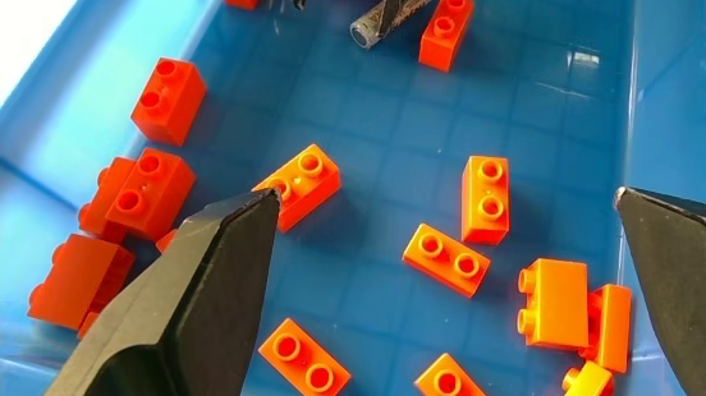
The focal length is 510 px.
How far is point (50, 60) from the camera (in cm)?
15.4
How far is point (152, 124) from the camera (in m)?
0.19
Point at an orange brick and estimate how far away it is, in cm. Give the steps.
Pixel: (290, 351)
Edge pixels: (272, 334), (336, 393)
Apparent size = √((336 − 272)² + (393 − 334)²) = 87 px
Actual size ≈ 2.8 cm
Depth = focal length × actual size / apparent size = 510 × 2.8 / 87 = 16.4 cm
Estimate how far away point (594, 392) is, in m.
0.16
